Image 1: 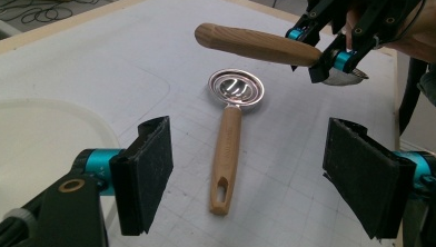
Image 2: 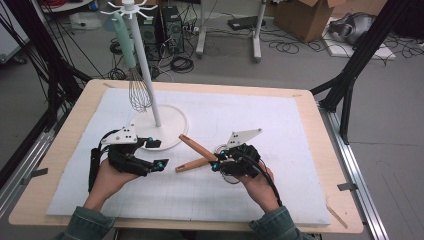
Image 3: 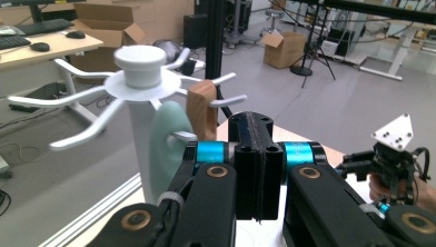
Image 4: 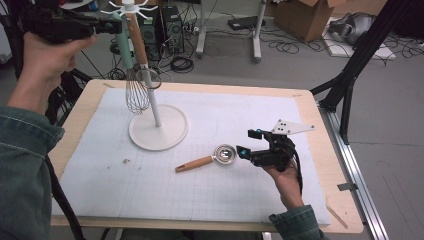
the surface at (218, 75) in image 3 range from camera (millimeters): 1617
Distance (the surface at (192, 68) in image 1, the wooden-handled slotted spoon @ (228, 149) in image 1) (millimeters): 167
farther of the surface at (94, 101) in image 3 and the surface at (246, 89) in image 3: surface at (246, 89) in image 3
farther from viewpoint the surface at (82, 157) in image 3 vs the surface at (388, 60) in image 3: surface at (388, 60) in image 3
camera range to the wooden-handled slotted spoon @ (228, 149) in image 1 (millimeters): 234
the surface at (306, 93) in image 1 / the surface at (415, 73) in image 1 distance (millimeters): 136
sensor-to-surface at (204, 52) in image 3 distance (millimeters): 3232
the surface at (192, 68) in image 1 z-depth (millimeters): 354
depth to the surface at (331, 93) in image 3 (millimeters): 2576
